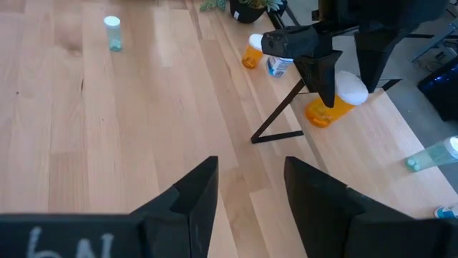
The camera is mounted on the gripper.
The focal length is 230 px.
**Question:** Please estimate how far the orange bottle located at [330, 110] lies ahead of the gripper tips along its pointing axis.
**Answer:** 7.2 in

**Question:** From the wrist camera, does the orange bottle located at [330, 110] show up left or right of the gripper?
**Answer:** right

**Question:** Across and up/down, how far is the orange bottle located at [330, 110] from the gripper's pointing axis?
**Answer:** right 4.6 in and down 1.0 in

